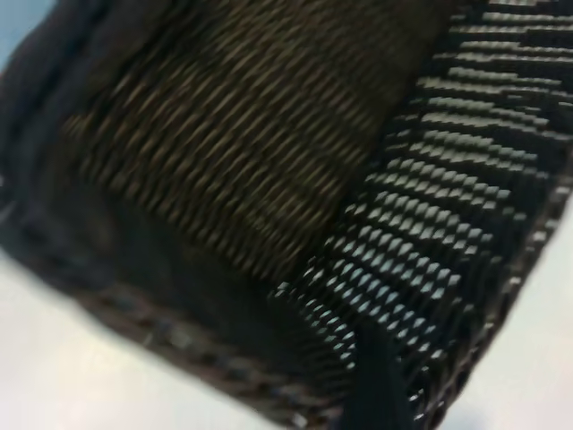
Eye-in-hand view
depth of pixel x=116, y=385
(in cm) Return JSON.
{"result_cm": 24.2}

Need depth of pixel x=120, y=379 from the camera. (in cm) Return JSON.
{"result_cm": 24.2}

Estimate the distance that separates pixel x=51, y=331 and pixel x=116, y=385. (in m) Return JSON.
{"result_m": 0.046}

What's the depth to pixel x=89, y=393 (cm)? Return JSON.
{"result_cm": 23.5}

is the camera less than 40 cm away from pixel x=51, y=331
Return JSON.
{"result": true}

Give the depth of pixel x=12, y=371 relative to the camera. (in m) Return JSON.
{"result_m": 0.215}

